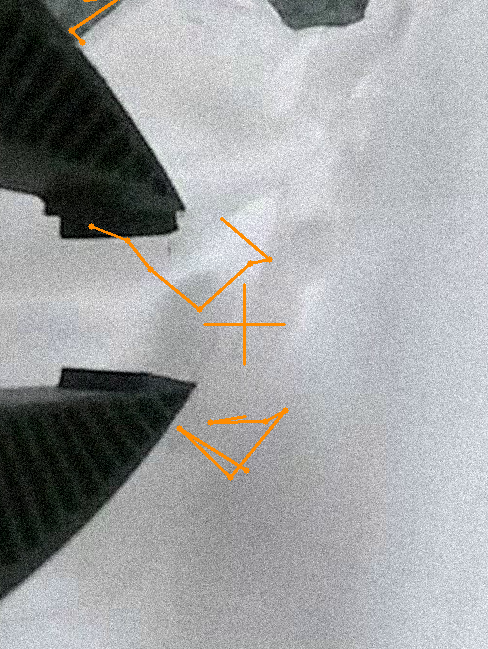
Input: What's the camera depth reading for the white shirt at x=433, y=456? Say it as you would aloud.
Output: Thirteen centimetres.
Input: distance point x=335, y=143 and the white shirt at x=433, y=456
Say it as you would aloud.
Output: Five centimetres.
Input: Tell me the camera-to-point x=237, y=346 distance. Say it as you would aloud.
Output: Fifteen centimetres.
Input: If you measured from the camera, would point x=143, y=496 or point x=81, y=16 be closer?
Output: Point x=143, y=496.
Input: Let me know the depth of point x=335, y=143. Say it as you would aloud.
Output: Fourteen centimetres.
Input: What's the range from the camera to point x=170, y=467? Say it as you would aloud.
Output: Sixteen centimetres.
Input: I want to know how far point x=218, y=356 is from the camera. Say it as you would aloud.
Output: Fifteen centimetres.
